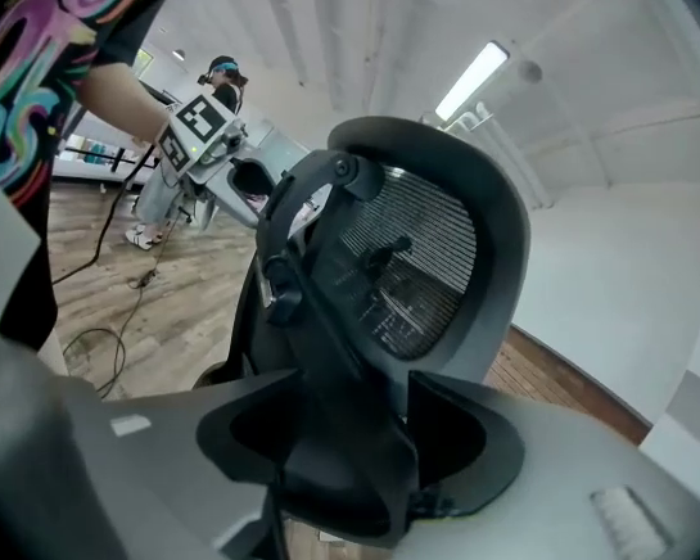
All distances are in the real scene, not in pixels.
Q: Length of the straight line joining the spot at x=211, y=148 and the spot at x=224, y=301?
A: 4.8 feet.
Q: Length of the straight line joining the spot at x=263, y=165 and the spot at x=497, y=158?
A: 7.0 feet.
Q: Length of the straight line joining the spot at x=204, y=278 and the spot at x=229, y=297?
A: 0.9 feet.
